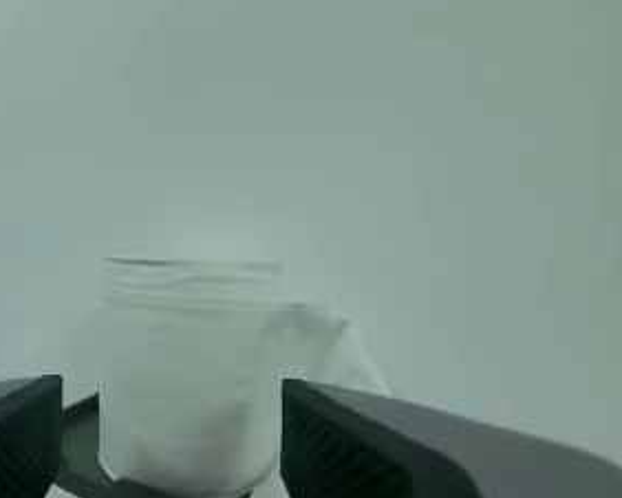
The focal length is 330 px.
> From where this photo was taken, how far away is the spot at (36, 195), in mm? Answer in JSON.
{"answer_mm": 208}
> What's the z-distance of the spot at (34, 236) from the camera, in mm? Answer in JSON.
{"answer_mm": 206}
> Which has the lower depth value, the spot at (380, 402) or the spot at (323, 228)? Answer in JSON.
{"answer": "spot at (380, 402)"}
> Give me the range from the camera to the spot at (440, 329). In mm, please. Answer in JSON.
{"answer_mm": 193}
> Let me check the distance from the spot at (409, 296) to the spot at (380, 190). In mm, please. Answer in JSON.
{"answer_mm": 59}
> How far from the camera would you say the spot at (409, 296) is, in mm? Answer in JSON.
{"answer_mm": 195}
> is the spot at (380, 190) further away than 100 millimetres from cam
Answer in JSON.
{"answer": true}
